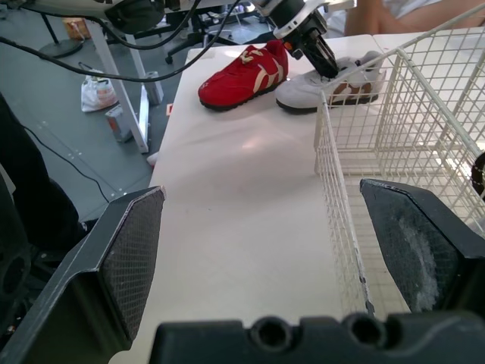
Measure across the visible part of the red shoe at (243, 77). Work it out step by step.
Physical size ≈ 6.9 cm
Edges: (235, 59), (253, 98)
Apparent size = √((253 - 235)² + (98 - 59)²) = 43 px
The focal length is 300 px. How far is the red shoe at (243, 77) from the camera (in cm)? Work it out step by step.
Depth = focal length · physical size / apparent size = 300 · 6.9 / 43 = 48.1 cm
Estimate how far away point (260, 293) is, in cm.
25.8
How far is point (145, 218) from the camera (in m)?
0.084
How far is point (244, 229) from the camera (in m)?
0.306
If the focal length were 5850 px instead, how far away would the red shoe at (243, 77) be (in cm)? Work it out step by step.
Depth = focal length · physical size / apparent size = 5850 · 6.9 / 43 = 938.7 cm
